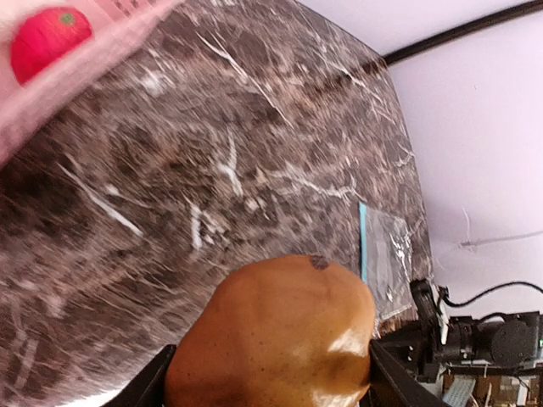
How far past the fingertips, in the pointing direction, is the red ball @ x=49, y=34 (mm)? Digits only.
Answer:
95
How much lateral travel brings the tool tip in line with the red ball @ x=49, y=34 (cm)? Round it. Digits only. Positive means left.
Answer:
14
